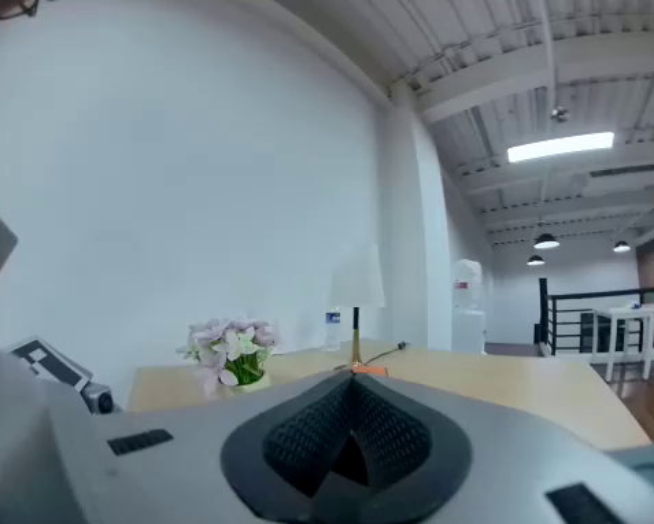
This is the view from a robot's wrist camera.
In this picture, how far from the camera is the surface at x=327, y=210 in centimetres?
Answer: 101
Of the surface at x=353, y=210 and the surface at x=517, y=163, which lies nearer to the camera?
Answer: surface at x=353, y=210
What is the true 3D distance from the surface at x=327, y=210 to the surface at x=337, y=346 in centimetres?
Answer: 63
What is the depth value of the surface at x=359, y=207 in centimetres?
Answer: 117
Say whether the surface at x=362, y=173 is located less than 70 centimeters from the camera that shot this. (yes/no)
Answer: no
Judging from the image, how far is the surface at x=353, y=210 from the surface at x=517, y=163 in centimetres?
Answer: 271
